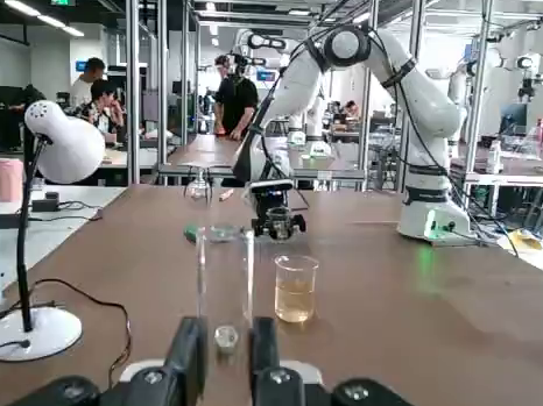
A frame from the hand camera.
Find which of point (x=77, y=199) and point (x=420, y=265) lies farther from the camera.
Point (x=77, y=199) is farther.
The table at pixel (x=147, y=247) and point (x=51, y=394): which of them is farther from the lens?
That would be the table at pixel (x=147, y=247).
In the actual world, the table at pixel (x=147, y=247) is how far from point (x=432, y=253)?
approx 0.737 m
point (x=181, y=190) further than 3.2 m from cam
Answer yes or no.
no
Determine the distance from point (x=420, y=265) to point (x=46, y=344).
Just about 0.821 m.
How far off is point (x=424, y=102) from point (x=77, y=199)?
The distance is about 1.231 m.
